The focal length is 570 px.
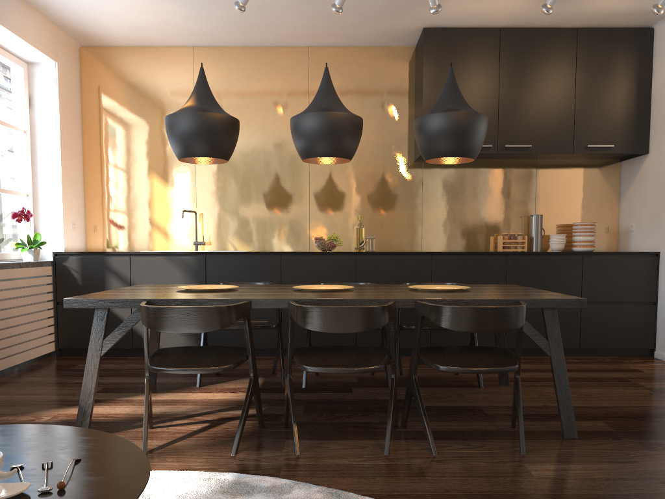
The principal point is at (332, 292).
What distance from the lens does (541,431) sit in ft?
9.49

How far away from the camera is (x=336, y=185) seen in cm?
543

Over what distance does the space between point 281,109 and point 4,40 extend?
7.44 ft

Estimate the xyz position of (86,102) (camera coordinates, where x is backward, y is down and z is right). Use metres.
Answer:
(-5.38, -1.78, -2.31)

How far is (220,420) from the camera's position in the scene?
10.1ft

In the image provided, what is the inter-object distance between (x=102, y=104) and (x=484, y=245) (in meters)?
3.83

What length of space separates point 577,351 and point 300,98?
11.0 ft

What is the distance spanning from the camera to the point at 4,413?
3.20 metres

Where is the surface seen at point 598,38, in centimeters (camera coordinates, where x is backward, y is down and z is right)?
(-487, -216, 225)

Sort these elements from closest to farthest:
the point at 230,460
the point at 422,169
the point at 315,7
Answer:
the point at 230,460
the point at 315,7
the point at 422,169

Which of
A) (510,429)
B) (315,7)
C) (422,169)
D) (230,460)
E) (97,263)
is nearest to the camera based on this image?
(230,460)

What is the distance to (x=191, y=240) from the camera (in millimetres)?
5473

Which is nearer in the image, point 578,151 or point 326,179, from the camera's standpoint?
point 578,151

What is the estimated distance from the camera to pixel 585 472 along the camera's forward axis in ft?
7.75

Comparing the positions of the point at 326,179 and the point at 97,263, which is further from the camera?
the point at 326,179

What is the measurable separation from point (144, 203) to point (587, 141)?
13.2 ft

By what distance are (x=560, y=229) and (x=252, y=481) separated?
428cm

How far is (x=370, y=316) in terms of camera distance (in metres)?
2.48

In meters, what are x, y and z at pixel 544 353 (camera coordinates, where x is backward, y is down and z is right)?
(-4.88, 0.52, 1.80)

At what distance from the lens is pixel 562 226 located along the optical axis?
5.46 metres

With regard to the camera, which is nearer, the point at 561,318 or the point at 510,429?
the point at 510,429

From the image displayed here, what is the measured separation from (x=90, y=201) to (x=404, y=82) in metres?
3.17

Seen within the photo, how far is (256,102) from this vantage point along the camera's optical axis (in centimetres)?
537
